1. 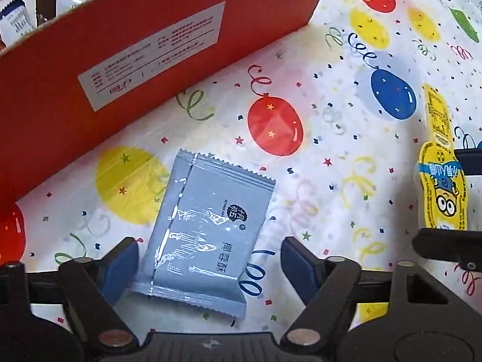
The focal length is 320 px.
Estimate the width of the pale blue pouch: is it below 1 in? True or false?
False.
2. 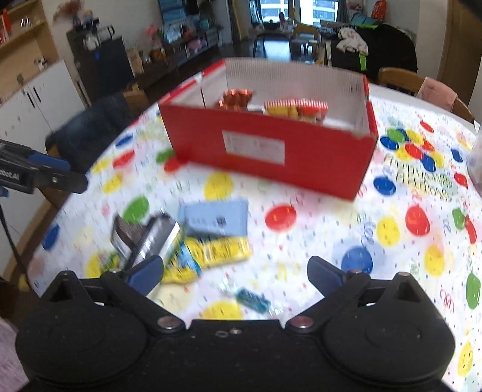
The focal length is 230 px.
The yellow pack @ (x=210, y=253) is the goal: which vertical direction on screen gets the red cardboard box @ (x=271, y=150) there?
down
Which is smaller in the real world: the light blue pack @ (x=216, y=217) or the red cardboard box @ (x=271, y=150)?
light blue pack
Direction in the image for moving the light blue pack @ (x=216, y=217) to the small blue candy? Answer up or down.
down
